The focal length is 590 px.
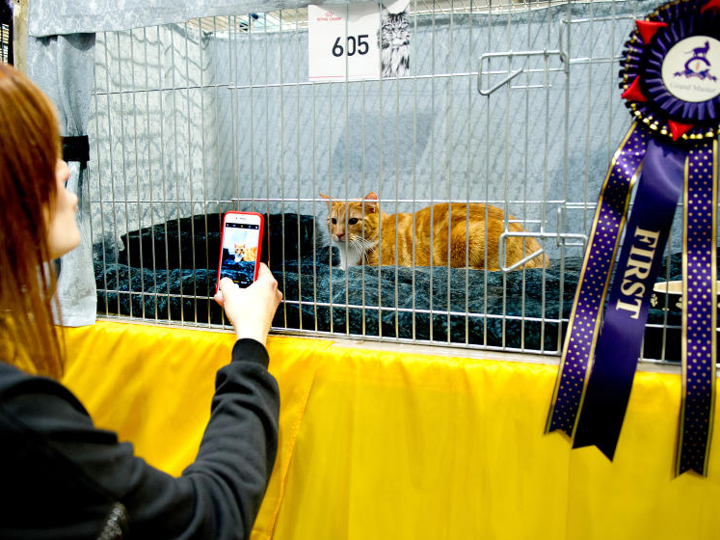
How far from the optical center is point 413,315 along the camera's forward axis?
49.2 inches

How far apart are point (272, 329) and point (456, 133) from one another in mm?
1888

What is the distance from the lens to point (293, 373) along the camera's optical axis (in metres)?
1.21

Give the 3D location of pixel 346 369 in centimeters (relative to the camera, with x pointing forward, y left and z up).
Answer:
(118, 3, -20)

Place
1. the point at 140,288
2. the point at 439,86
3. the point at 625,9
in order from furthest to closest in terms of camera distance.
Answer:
the point at 439,86
the point at 625,9
the point at 140,288

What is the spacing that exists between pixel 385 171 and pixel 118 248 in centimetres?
162

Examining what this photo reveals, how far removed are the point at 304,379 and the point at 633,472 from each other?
0.62m

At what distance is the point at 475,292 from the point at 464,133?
1.53 metres

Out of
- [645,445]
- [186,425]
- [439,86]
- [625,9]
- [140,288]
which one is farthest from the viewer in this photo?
[439,86]

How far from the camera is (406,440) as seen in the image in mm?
1147

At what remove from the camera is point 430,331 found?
1268 millimetres

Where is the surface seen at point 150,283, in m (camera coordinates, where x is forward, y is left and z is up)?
(1.53, 0.55, -0.04)

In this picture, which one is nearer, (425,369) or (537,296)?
(425,369)

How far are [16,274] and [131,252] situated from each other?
1287 mm

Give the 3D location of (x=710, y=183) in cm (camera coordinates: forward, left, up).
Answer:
(98, -56, 14)

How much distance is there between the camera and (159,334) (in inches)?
52.1

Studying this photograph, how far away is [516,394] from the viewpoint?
3.58 ft

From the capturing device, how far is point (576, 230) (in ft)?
8.64

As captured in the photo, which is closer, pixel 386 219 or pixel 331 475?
pixel 331 475

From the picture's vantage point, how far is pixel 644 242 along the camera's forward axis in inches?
40.1

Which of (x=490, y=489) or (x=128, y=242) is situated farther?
(x=128, y=242)

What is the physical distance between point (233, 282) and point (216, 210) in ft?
3.67

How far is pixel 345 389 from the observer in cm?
119
